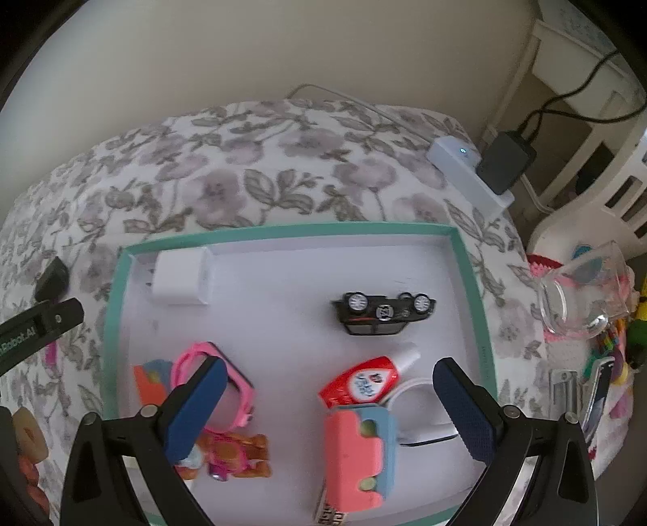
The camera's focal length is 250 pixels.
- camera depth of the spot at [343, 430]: 11 centimeters
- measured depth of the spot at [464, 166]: 22 centimeters
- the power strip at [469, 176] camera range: 22 centimeters
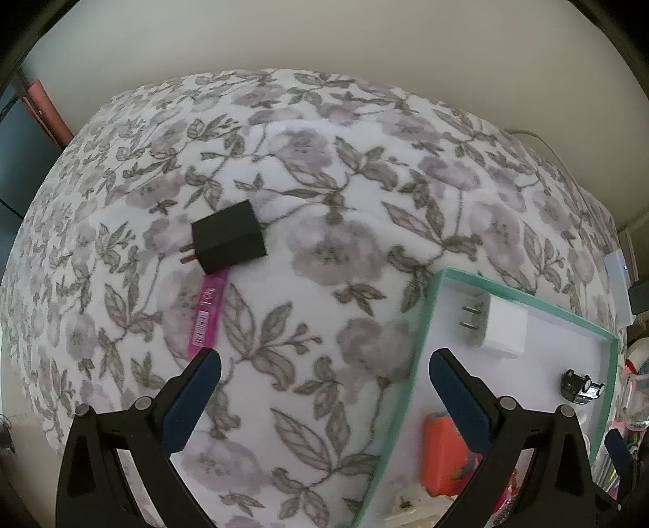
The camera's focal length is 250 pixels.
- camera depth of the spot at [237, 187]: 21 centimeters
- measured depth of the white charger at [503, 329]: 14 centimeters
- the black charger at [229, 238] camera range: 16 centimeters
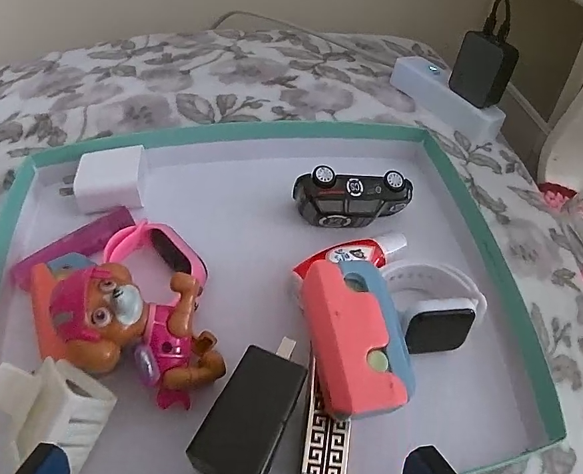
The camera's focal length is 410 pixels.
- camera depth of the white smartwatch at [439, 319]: 18 centimeters
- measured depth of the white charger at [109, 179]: 23 centimeters
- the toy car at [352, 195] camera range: 23 centimeters
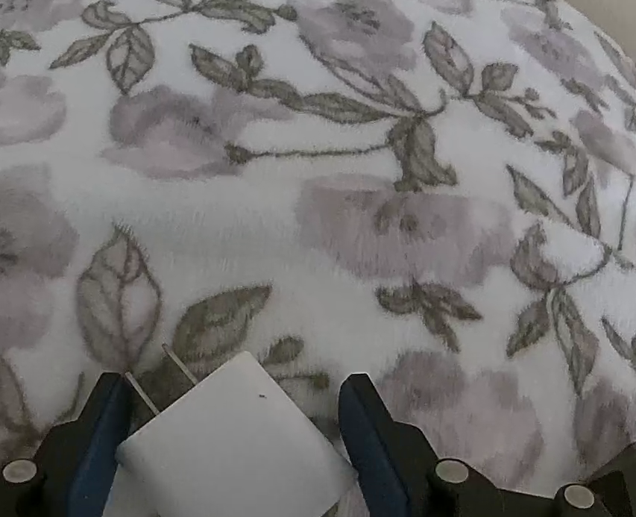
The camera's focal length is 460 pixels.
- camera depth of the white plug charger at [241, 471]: 9 centimeters
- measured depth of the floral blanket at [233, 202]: 13 centimeters
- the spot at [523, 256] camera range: 15 centimeters
